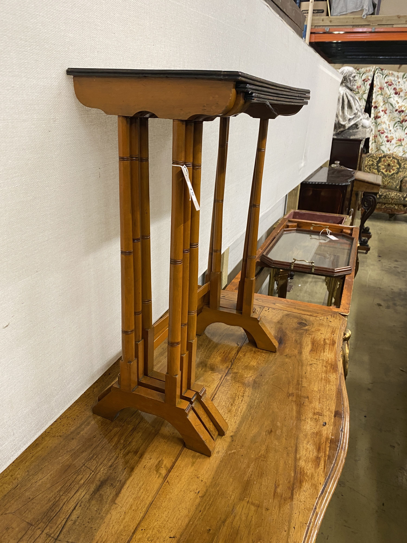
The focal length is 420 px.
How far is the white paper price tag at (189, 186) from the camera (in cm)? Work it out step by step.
Endpoints: (176, 164), (199, 210)
Real size ≈ 7.0 cm
Apparent size = √((199 - 176)² + (210 - 164)²) = 51 px
Distance = focal length · real size / apparent size = 420 · 7.0 / 51 = 57.6 cm
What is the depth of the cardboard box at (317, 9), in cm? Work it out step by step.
Endpoints: (300, 7), (327, 7)
Real size ≈ 25.3 cm
Apparent size = 327 - 300 = 27 px
Distance = focal length · real size / apparent size = 420 · 25.3 / 27 = 393.6 cm
